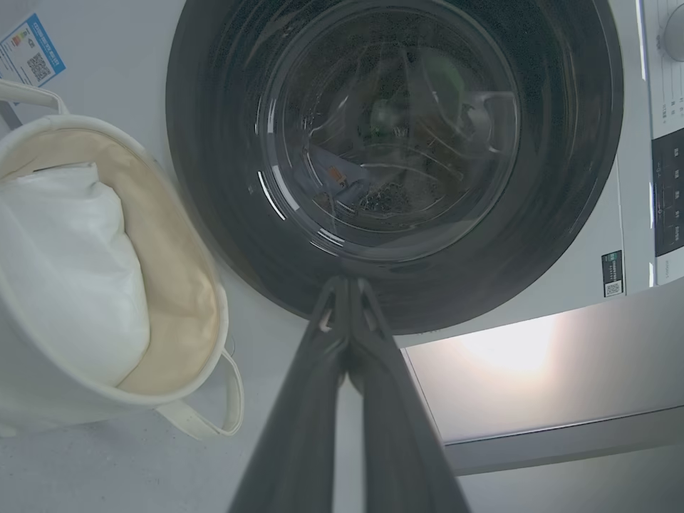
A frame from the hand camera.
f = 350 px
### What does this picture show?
A gripper points toward the round, dark-rimmed door of a white washing machine, with a cream basket holding a white bundle beside it.

### Estimate the real-world distance between the black sticker at (611,273) and the spot at (132,73). Answer in metres. Roughly is fine. Leave out the unit.
0.64

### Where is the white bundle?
The white bundle is inside the cream basket.

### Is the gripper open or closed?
Closed, or nearly so

### Compute the depth of the spot at (524,277) in camera coordinates. Answer in metres. Roughly is fine. Leave out the unit.
0.40

### Let me know the depth of the black sticker at (611,273). Answer in metres. Roughly is fine. Leave out the unit.
0.43

